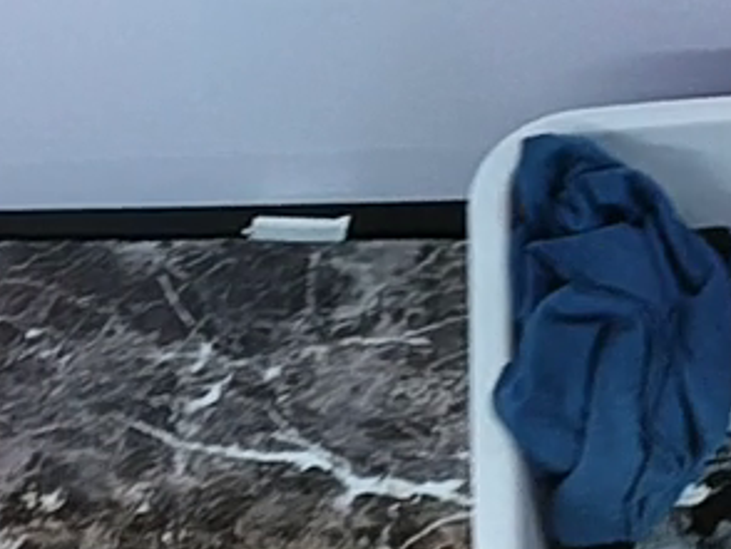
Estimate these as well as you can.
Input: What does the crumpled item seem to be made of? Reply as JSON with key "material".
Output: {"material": "fabric"}
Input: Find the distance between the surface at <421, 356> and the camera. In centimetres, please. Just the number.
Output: 44.7
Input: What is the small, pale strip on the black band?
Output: Apparently a piece of tape
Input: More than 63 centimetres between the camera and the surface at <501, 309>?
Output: no
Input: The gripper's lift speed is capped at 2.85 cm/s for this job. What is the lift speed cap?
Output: 2.85 cm/s
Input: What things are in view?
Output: A blue cloth in a white bin or tray, a dark marbled surface, a small strip of pale tape, a black strip and a plain pale surface.
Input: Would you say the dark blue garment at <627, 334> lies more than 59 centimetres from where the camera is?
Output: no
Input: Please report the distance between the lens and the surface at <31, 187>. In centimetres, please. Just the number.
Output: 54.4
